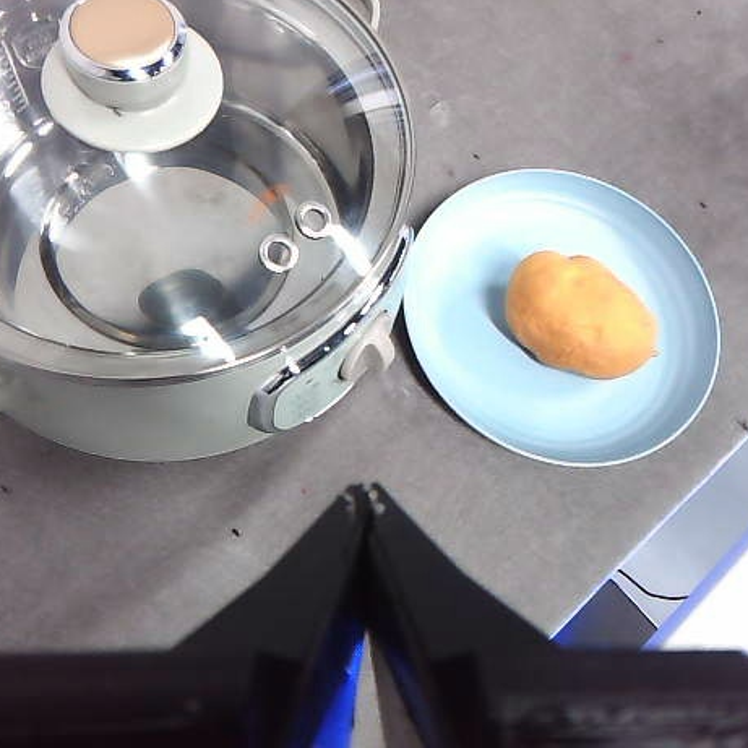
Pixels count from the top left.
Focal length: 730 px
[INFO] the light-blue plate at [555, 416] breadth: 7.6 in.
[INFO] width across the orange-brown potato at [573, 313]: 3.4 in.
